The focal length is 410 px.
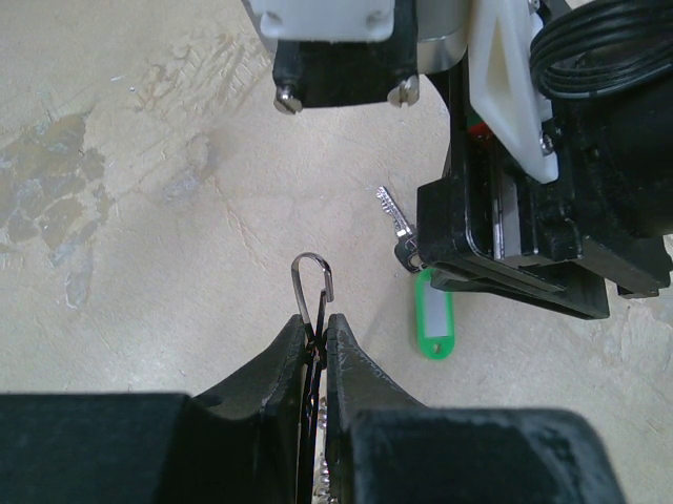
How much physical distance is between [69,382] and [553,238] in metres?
0.24

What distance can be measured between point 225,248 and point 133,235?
5.3 cm

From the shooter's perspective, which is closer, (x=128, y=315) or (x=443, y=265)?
(x=443, y=265)

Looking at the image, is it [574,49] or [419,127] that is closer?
[574,49]

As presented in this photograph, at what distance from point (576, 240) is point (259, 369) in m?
0.08

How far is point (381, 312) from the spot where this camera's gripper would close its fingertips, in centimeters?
8.1

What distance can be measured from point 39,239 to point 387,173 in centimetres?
20.0

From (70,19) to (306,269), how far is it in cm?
21.9

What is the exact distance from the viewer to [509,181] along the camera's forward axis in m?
0.10

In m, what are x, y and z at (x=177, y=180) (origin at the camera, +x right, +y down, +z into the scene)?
(-0.095, -0.044, 0.235)

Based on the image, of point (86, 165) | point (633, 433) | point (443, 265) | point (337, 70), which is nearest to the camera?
point (337, 70)

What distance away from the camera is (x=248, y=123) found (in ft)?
0.80

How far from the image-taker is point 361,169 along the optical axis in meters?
0.24

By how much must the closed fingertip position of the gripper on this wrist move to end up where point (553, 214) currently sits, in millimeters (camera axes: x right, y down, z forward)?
(54, -34, -60)

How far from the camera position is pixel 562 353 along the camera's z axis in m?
0.22

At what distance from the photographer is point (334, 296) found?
22.4cm

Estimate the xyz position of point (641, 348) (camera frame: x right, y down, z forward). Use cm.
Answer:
(16.5, 5.1, 22.2)

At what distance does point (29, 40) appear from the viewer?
251mm

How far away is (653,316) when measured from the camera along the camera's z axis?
225mm

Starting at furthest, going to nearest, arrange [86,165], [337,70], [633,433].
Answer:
1. [86,165]
2. [633,433]
3. [337,70]

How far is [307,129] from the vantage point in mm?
243

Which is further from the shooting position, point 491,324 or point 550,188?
point 491,324

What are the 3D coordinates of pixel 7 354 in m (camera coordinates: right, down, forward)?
(-0.177, 0.053, 0.215)

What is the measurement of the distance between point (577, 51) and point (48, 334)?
0.853ft

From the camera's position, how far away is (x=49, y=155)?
0.24 meters

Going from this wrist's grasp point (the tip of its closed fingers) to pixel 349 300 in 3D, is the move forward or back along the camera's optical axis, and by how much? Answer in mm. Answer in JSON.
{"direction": "forward", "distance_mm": 76}

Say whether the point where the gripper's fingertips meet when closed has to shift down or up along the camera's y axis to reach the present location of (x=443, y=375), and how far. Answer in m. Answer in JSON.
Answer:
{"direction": "down", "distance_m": 0.039}
